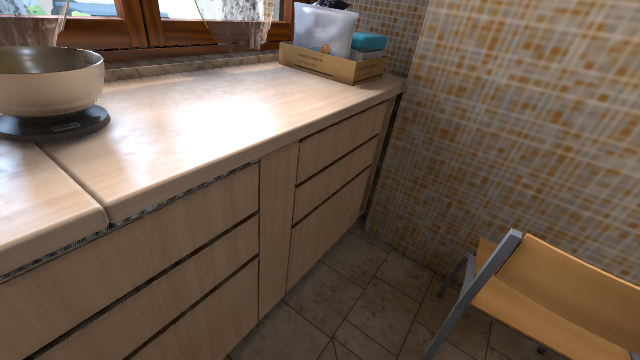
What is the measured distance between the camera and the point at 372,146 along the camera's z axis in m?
1.279

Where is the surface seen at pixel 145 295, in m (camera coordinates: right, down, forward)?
(-0.336, 0.222, 0.539)

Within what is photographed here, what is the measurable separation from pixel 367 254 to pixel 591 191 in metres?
0.988

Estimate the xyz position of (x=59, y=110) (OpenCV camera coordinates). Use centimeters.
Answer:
(-45.2, -12.0, 48.6)

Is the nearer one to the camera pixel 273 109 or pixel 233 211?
pixel 233 211

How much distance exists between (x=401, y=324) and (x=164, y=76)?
1359 millimetres

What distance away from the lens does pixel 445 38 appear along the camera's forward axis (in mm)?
1084

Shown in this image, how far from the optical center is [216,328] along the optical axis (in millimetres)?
807

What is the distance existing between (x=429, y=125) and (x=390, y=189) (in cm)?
40.0

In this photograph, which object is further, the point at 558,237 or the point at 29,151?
the point at 558,237

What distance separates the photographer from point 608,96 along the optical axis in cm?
89.2

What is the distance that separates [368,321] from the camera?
1.252 metres

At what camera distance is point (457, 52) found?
42.49 inches

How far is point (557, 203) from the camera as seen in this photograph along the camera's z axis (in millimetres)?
1085

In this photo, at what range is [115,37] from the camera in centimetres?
81.8

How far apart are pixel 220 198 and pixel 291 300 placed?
0.865 metres

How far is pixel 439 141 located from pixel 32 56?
1307 millimetres

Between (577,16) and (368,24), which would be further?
(368,24)

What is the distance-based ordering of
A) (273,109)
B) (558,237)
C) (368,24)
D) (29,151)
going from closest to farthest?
(29,151) → (273,109) → (558,237) → (368,24)

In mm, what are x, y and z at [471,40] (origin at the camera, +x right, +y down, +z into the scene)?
(562, -517, 1039)

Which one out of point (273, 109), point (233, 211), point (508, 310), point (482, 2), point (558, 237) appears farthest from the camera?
point (558, 237)

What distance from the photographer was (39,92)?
449mm

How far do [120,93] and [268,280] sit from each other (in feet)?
2.316
